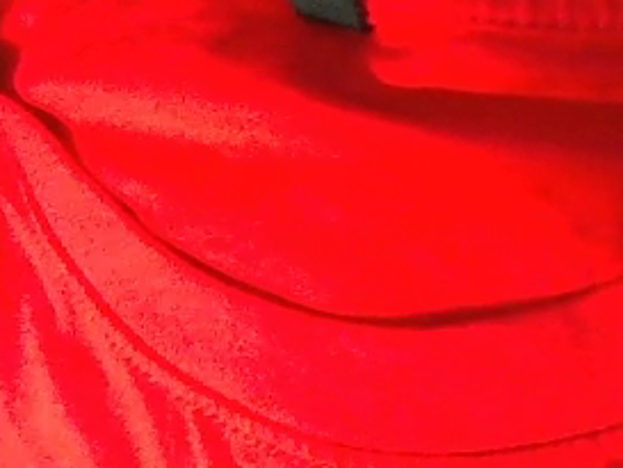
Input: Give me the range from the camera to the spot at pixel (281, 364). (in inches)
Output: 6.0 inches
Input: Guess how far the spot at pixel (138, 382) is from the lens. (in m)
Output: 0.173 metres
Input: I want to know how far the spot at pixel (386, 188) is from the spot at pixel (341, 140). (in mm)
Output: 11 millimetres
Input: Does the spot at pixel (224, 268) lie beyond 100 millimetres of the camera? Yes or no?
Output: yes
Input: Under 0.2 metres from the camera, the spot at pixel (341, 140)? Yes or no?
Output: yes
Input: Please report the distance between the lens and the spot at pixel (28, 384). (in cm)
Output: 19.0 centimetres
